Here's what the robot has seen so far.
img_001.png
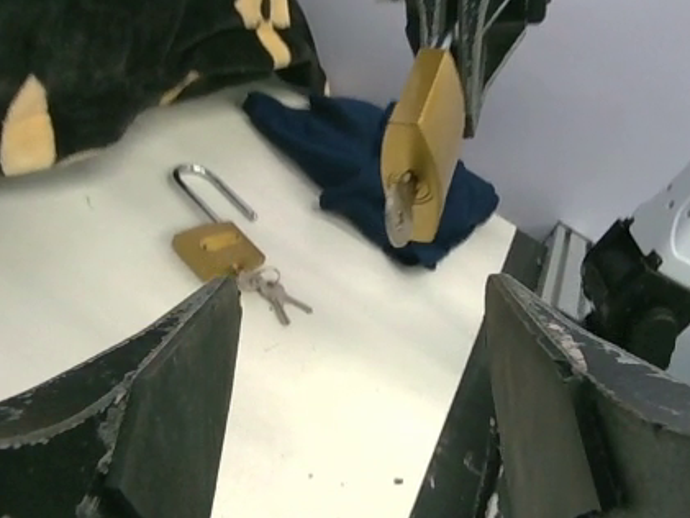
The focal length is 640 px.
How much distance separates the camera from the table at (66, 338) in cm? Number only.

38.8

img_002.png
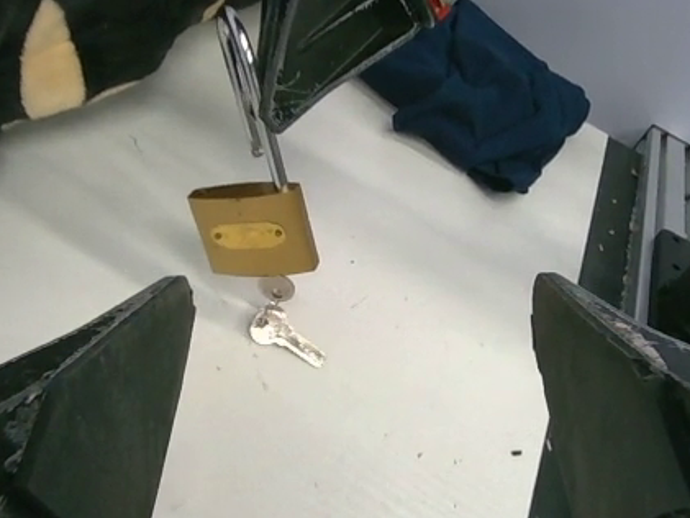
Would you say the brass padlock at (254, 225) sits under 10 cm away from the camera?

No.

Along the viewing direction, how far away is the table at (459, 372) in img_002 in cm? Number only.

37.6

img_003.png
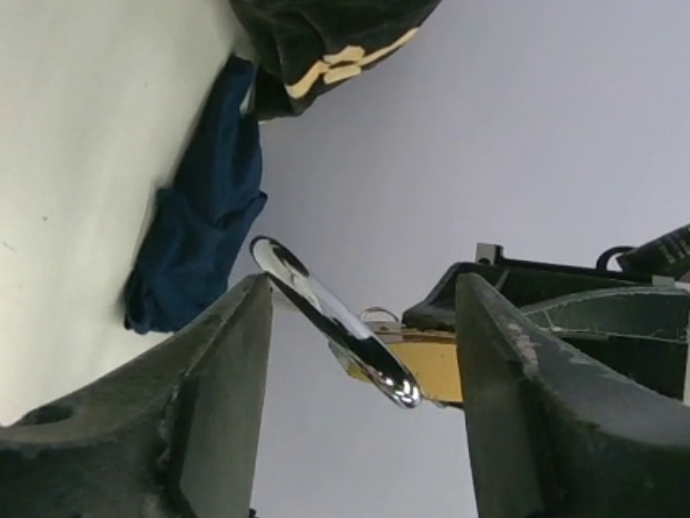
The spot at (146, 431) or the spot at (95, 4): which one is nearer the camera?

spot at (146, 431)

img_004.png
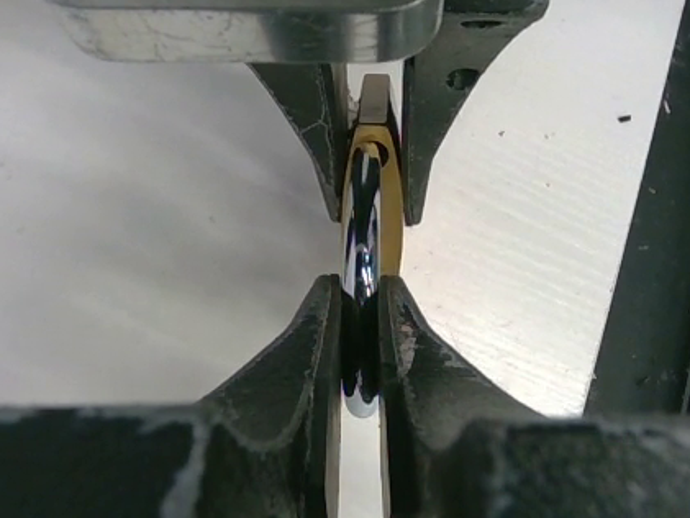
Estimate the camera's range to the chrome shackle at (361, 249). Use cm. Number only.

13.9

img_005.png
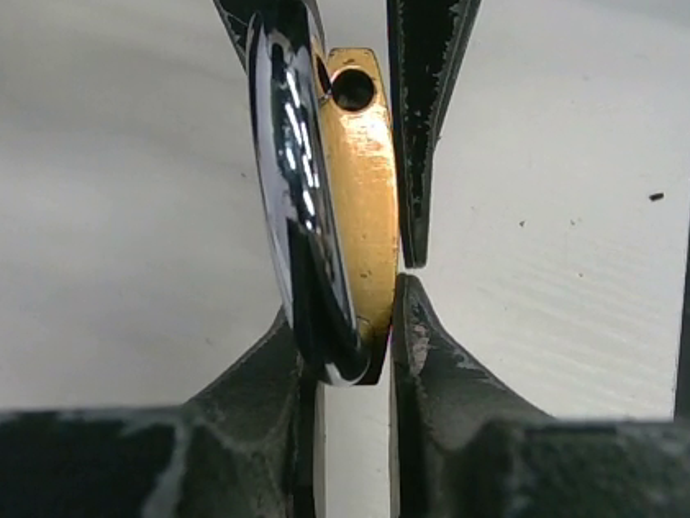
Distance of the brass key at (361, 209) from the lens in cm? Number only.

12.1

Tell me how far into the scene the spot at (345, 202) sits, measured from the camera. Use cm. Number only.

12.0

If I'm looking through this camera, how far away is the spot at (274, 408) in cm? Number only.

7.8

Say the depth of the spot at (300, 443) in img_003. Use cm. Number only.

81.2

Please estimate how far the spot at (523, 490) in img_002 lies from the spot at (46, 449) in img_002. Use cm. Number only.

30.1

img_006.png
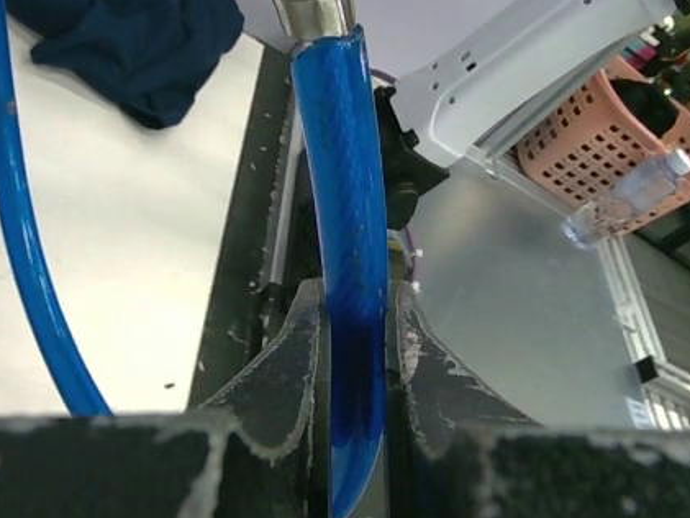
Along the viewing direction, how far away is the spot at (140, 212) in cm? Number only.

48.4

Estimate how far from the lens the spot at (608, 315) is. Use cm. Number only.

83.3

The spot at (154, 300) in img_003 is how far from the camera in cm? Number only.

55.3

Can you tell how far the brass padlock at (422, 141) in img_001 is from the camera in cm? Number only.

17.6

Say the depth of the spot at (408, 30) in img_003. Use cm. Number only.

60.0

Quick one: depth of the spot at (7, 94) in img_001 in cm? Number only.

39.5

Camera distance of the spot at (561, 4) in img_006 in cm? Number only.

39.4

